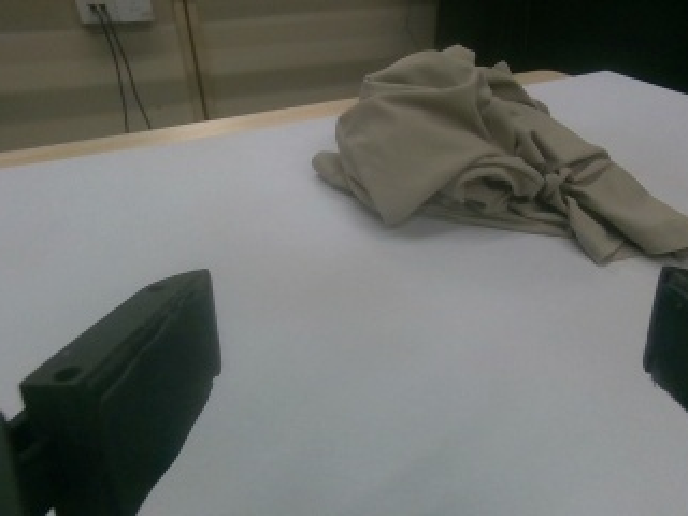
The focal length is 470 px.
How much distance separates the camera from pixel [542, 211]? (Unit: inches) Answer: 12.0 inches
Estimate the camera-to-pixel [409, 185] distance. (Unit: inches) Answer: 11.5 inches
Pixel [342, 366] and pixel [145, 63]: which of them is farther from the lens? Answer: pixel [145, 63]
